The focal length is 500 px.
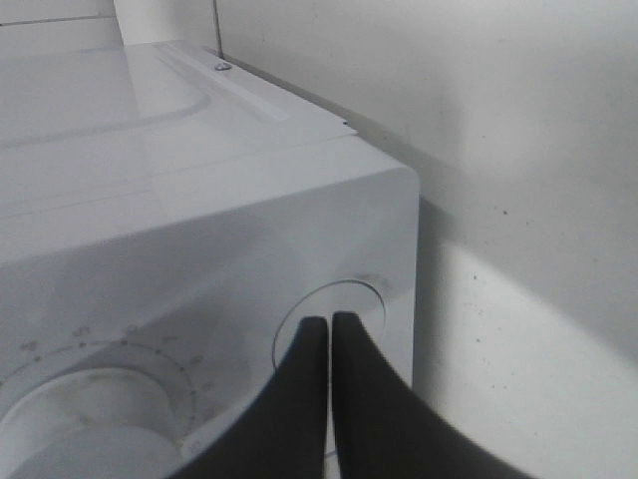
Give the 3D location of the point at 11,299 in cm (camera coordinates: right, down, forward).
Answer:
(-5.9, 1.5, 9.6)

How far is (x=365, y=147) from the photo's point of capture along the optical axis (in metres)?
0.146

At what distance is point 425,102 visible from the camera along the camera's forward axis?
0.498 ft

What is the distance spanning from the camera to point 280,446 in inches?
2.58

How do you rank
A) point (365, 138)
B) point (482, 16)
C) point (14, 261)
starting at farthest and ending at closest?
point (365, 138), point (482, 16), point (14, 261)

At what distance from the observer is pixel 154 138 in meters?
0.157

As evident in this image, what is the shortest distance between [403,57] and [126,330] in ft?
0.372

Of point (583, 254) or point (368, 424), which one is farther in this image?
point (583, 254)

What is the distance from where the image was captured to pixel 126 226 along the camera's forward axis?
106mm

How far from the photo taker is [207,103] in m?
0.198

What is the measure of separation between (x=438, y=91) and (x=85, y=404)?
0.119 metres

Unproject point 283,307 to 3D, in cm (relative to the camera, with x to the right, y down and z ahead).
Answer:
(-0.9, 2.2, 12.5)

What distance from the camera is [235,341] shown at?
0.122 meters

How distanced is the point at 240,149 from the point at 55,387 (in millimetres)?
80

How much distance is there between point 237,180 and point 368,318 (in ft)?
0.172

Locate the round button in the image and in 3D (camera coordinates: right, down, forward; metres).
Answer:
(352, 296), at (0.009, 0.020, 0.134)

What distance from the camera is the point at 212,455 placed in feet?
0.206
